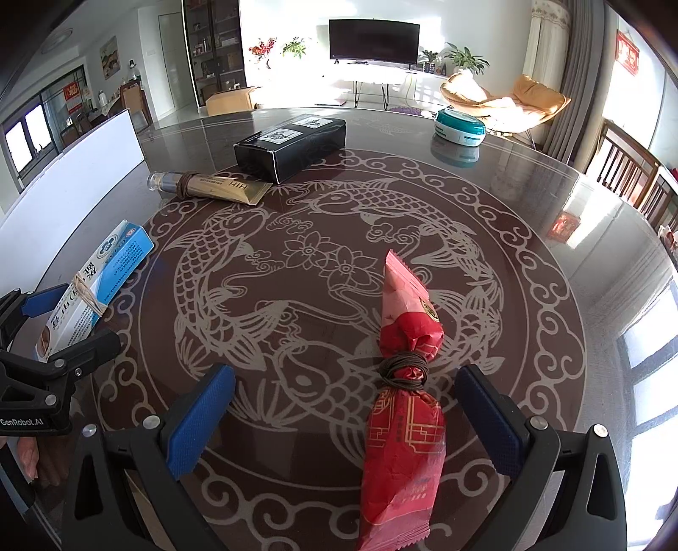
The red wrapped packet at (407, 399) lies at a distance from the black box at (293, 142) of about 210 mm.
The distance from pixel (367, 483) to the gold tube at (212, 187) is 233 mm.
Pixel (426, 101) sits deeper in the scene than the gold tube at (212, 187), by 1739 mm.
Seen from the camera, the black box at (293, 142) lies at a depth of 196 mm.
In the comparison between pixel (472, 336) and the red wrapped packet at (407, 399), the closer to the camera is the red wrapped packet at (407, 399).
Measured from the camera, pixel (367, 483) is 69 mm away.
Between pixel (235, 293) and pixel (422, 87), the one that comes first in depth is pixel (235, 293).
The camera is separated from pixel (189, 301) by 140 mm.
